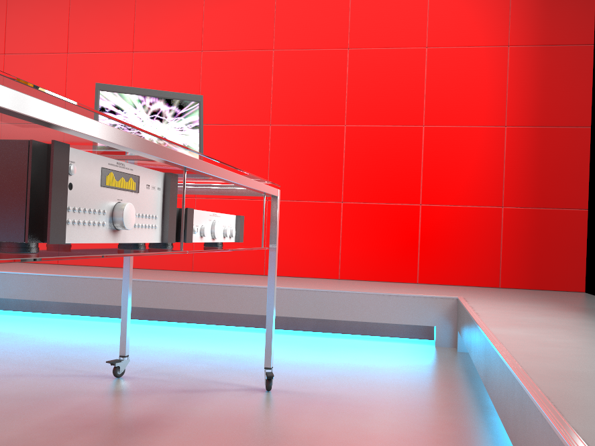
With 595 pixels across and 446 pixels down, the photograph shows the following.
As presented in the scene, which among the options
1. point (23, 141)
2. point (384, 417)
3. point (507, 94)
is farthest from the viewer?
point (507, 94)

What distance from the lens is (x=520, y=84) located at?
365 cm

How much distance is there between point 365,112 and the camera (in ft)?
12.6

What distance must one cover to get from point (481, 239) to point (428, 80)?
1.06m

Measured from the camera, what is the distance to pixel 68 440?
146cm

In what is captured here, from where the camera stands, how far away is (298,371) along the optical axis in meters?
2.29

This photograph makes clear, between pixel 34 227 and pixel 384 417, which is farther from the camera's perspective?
pixel 384 417

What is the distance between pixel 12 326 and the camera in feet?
10.1

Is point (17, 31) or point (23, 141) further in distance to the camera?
point (17, 31)

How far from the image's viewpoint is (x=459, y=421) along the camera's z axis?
172 centimetres

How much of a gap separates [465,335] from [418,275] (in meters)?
1.32

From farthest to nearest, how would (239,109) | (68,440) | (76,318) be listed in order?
(239,109)
(76,318)
(68,440)

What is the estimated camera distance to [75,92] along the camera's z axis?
13.9 feet

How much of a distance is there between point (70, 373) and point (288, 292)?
124cm

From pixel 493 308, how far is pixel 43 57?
3558mm

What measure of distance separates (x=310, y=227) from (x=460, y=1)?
171 centimetres

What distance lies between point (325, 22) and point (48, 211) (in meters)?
3.39

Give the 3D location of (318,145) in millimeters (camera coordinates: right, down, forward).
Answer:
(141, -508, 3890)

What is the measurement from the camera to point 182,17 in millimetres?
4100

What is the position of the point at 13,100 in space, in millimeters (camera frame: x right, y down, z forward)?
(-324, -140, 686)

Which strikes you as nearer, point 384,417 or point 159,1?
point 384,417

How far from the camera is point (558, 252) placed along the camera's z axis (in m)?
3.58

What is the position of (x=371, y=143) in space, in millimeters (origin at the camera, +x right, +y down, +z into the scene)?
(479, -509, 3822)
